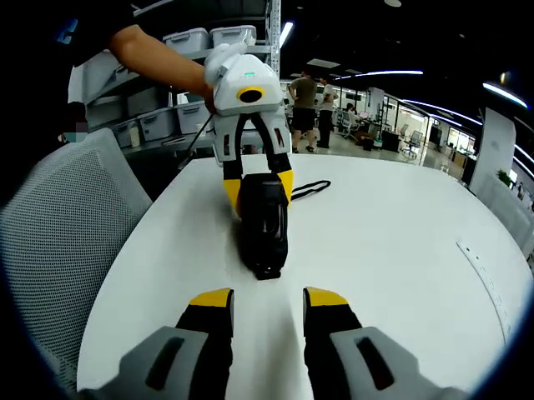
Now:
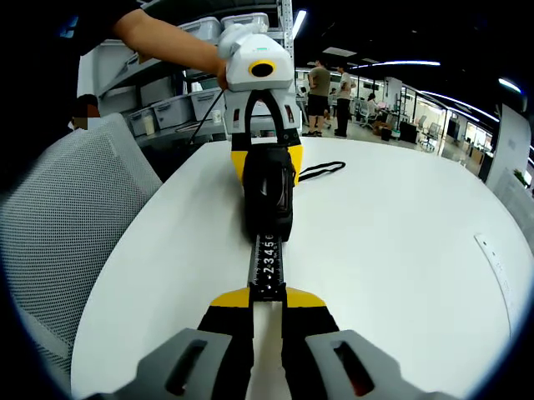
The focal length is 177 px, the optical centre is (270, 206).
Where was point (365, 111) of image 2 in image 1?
[347, 122]
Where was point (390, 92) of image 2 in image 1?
[372, 102]
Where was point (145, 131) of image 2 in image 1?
[131, 143]
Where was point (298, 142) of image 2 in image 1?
[288, 168]
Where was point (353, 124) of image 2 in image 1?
[335, 135]
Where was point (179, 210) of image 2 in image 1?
[172, 231]
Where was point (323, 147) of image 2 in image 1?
[310, 164]
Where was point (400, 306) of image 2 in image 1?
[391, 314]
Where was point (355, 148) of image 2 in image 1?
[341, 164]
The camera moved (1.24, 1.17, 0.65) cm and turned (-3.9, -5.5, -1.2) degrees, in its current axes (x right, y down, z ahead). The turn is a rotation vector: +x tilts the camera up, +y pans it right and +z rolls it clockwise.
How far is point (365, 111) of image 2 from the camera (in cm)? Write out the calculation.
Same point in image 1: (347, 122)
Lens distortion: too large to triangulate
Depth ≈ 380.5 cm
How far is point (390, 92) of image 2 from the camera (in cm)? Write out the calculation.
Same point in image 1: (372, 102)
Lens distortion: too large to triangulate
Depth ≈ 376.0 cm
